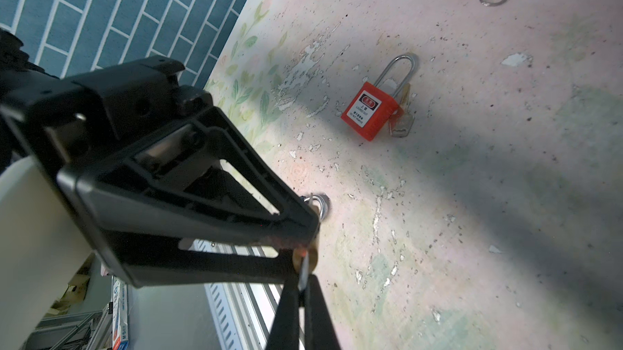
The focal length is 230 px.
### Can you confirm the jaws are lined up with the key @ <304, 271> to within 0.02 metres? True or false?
true

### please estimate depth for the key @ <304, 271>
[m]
It's about 0.093 metres away.

